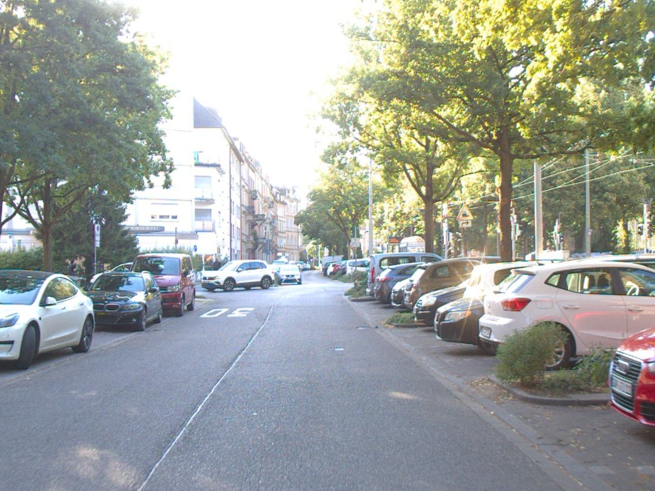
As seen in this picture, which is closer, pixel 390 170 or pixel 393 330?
pixel 393 330

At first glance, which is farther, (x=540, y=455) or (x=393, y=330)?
(x=393, y=330)

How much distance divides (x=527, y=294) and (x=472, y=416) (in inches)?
146

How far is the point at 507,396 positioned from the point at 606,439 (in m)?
2.27

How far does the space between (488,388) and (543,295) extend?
80.2 inches

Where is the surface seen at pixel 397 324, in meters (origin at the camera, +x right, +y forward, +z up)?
(1.79, 21.50, -1.94)

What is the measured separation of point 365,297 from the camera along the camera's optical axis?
33.6 m

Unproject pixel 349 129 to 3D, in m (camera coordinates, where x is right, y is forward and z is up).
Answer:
(0.86, 32.41, 4.27)

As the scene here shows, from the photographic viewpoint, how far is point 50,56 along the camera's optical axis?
22.7 m

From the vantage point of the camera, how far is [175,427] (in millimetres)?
7821

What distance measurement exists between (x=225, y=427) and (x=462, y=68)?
45.0 feet

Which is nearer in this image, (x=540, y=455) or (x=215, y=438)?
(x=540, y=455)

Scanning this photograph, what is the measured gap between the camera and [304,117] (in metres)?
34.8

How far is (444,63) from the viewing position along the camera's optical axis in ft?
65.6

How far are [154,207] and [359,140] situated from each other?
40.8 m

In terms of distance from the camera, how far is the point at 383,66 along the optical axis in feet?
64.3

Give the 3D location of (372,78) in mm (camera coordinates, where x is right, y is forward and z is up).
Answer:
(1055, 19777, 3725)

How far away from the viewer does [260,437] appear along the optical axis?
7.26 m

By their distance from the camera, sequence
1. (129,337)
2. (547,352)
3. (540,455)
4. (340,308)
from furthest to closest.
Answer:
(340,308)
(129,337)
(547,352)
(540,455)

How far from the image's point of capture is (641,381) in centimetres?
697

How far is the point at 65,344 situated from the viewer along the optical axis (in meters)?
14.6

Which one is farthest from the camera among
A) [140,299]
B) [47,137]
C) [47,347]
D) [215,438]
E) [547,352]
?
[47,137]

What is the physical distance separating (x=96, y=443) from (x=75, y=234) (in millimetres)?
47495
